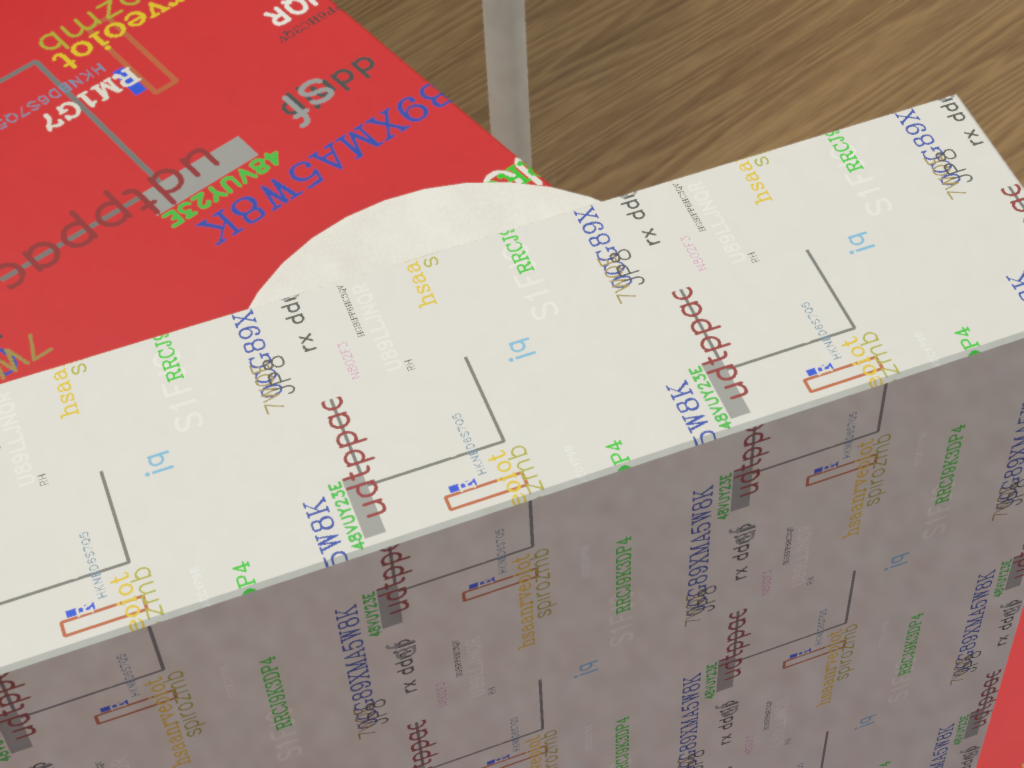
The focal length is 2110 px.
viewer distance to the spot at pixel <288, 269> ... 76.4 cm
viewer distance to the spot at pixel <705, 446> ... 34.8 cm
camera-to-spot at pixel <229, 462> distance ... 34.7 cm
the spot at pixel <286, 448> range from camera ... 34.9 cm
